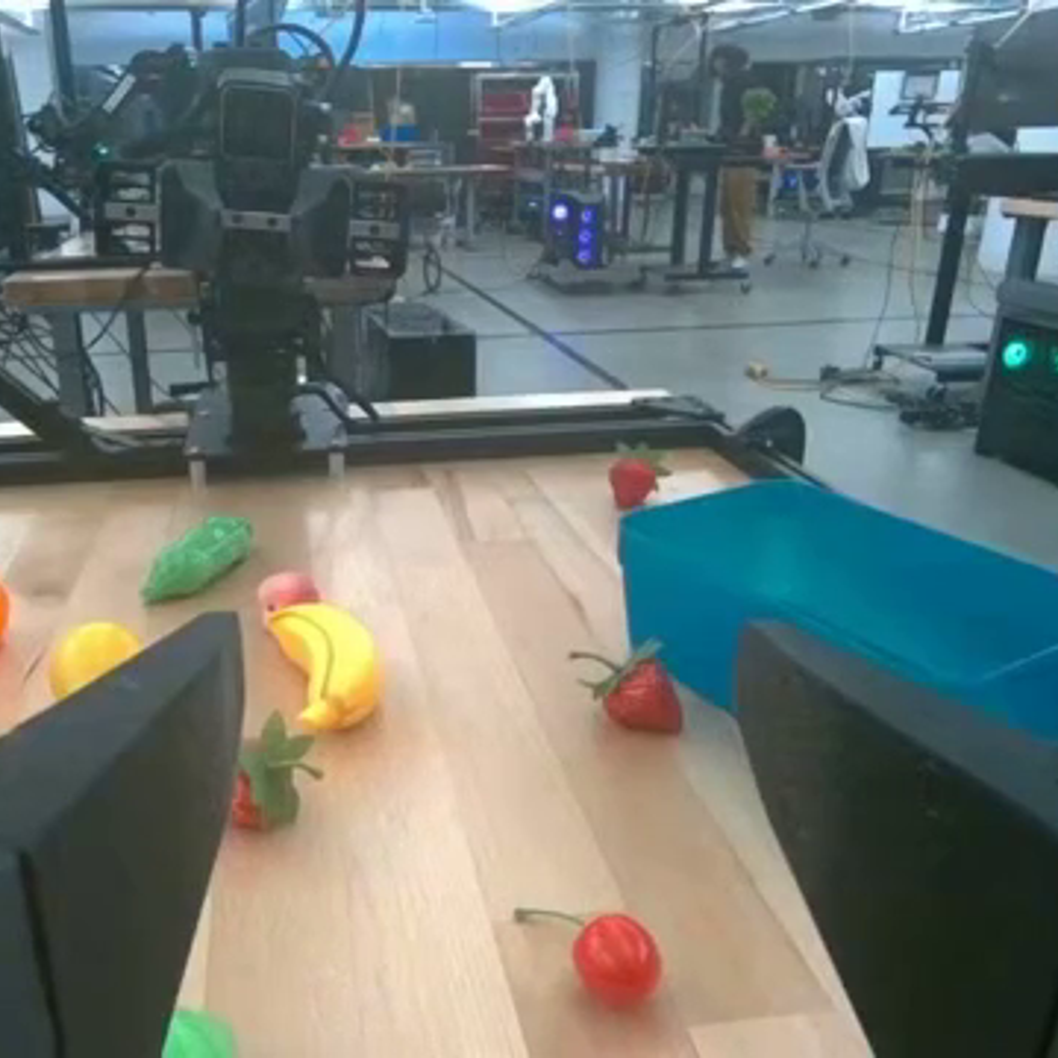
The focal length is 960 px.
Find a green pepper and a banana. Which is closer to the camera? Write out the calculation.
Green pepper: pixel (192, 562), depth ~ 55.2 cm
Banana: pixel (321, 636), depth ~ 45.3 cm
Comparison: 45.3 < 55.2
Answer: banana
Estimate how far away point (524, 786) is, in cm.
39.2
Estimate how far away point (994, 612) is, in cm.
43.1
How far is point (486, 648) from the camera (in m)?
0.49
